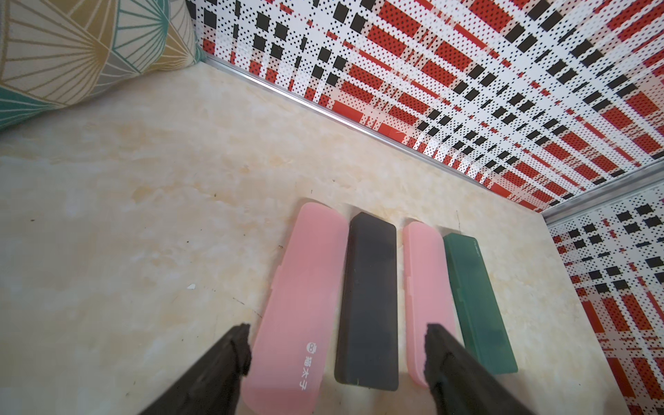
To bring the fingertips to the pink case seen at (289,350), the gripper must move 4.8 cm to the left, 14.9 cm down and 9.1 cm forward.
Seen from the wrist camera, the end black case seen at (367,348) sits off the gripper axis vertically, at 15.9 cm down.
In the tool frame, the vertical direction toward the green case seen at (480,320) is down.
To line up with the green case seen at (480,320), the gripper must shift right.
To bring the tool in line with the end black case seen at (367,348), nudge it right.
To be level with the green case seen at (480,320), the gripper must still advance 17.7 cm.
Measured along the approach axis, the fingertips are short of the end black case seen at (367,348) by 10.0 cm.
